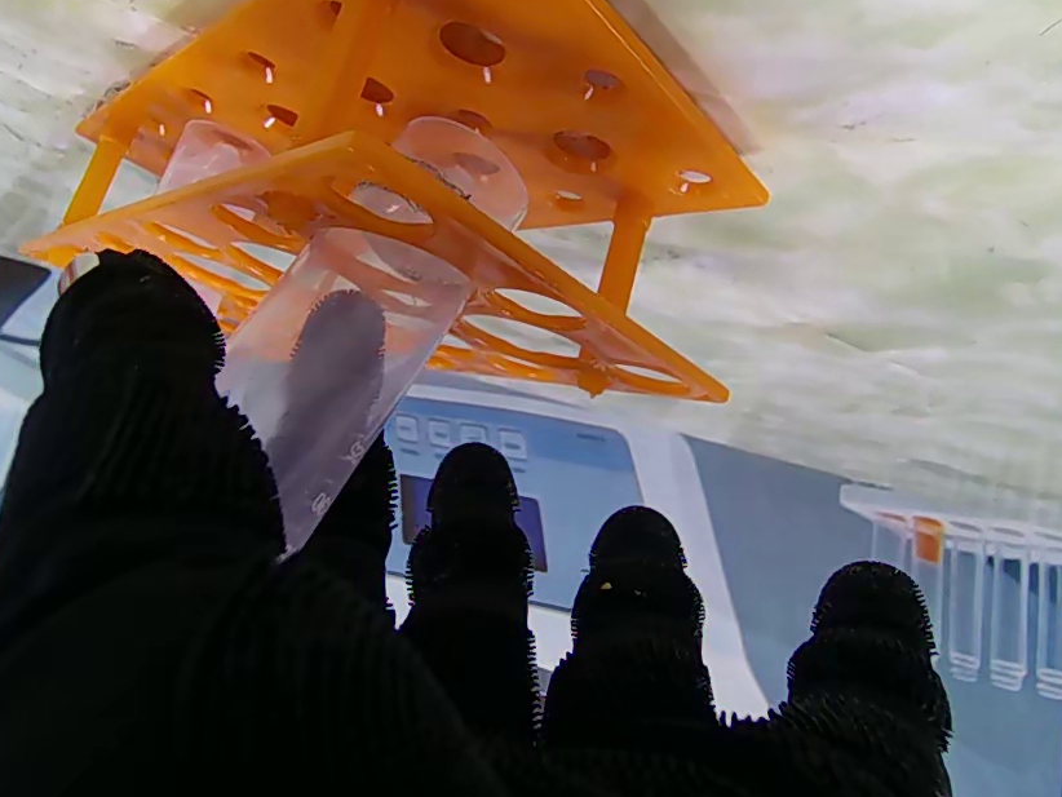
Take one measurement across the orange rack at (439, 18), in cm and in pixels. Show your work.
True size ≈ 15.1 cm
Edge pixels: (155, 67), (762, 187)
Size in pixels = sqrt((762 - 155)^2 + (187 - 67)^2) = 619 px
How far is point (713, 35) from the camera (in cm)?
12.7
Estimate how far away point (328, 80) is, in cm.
10.9
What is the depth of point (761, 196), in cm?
15.8
